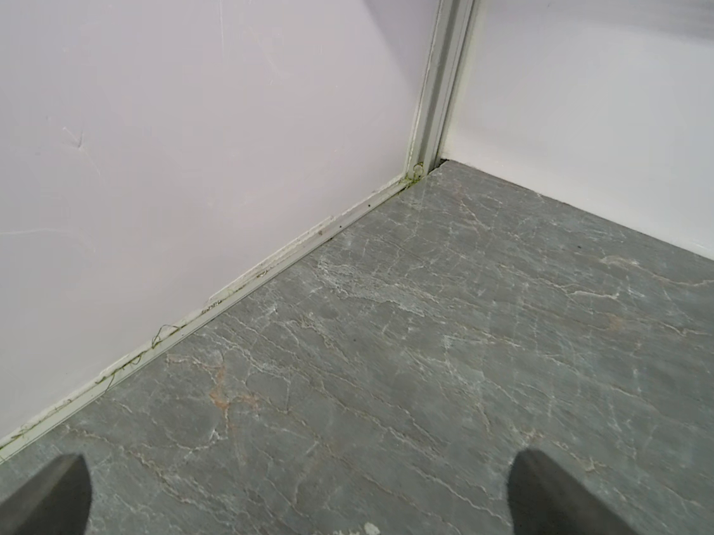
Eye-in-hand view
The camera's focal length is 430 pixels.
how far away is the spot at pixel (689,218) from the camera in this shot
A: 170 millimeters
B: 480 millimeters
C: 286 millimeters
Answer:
B: 480 millimeters
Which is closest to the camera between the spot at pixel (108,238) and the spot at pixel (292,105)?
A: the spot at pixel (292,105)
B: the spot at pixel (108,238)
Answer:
B: the spot at pixel (108,238)
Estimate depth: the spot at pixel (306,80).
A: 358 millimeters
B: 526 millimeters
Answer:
A: 358 millimeters
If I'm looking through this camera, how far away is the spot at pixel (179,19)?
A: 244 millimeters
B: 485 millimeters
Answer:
A: 244 millimeters
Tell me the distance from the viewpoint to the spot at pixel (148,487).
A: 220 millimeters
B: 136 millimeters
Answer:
A: 220 millimeters
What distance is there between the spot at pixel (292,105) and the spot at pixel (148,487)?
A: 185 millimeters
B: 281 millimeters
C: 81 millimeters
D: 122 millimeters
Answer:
B: 281 millimeters
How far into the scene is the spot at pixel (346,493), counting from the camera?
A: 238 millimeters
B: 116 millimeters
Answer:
A: 238 millimeters
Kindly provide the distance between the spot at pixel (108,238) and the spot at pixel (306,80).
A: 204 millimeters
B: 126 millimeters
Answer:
A: 204 millimeters
